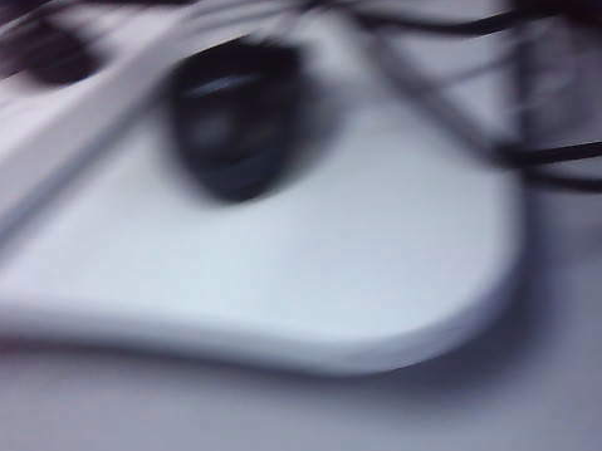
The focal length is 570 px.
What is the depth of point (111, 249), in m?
0.21
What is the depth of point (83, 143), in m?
0.24
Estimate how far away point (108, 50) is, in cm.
27.2
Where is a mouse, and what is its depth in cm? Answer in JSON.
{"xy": [231, 121], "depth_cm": 21.5}
